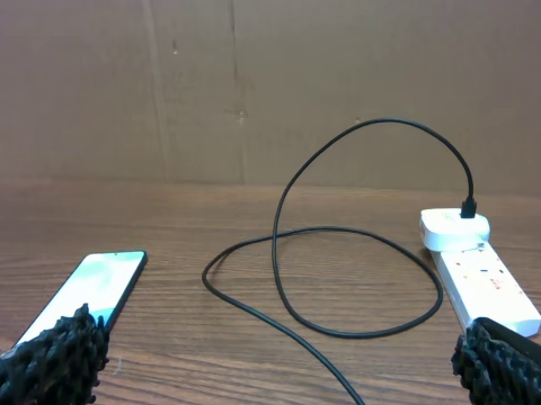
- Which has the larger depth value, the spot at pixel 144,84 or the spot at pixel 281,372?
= spot at pixel 144,84
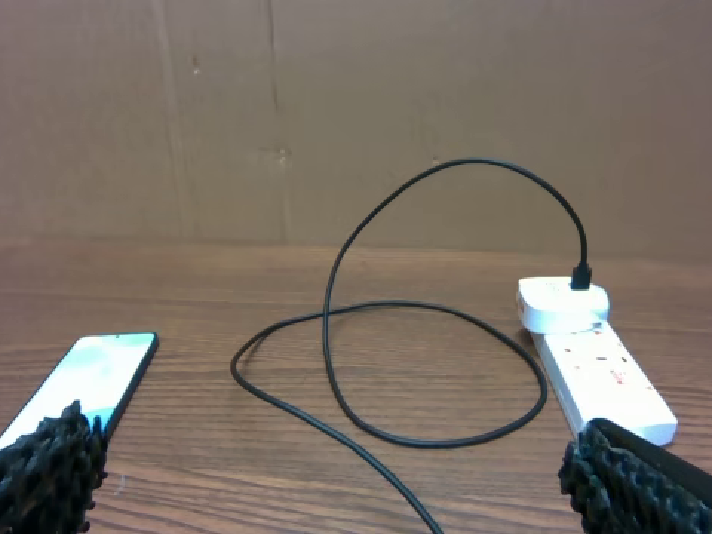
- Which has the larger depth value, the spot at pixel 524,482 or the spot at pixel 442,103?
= spot at pixel 442,103
